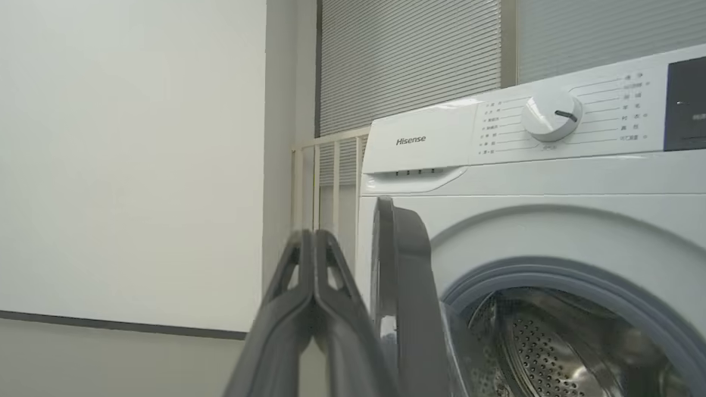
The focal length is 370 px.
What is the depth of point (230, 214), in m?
1.427
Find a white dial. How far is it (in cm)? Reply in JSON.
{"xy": [552, 113], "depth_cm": 35.7}
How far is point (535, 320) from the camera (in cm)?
65.9
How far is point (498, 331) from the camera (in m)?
0.708
